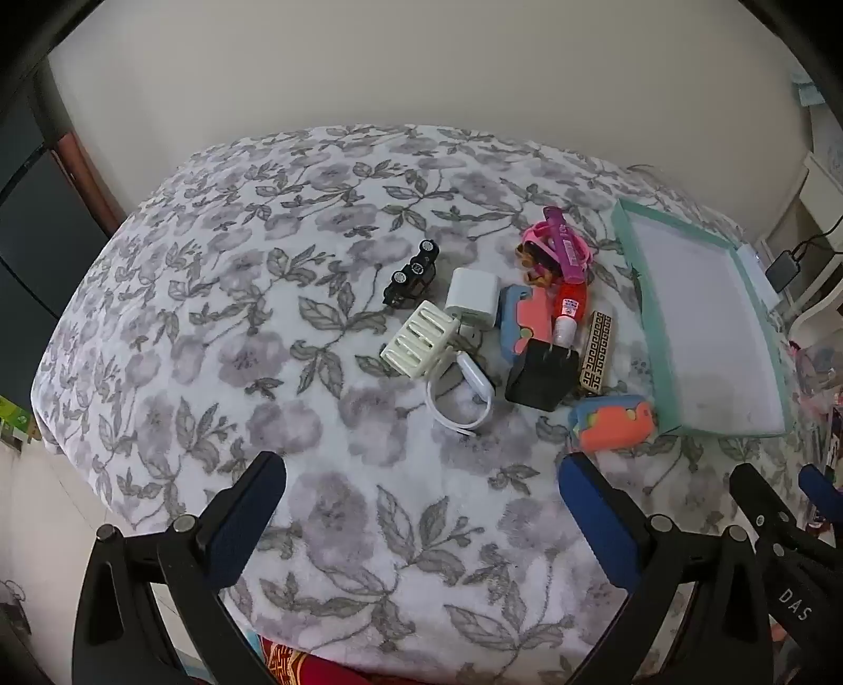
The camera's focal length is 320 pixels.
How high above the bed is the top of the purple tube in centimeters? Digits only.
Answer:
5.6
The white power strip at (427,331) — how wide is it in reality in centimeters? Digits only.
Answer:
3.4
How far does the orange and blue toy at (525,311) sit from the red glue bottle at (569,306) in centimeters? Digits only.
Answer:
4.4
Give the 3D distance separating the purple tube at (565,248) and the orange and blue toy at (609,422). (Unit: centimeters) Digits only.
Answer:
14.8
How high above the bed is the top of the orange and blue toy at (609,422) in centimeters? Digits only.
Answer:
2.0
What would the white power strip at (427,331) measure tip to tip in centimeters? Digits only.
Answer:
5.0
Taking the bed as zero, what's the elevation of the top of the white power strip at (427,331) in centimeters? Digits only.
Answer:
4.6
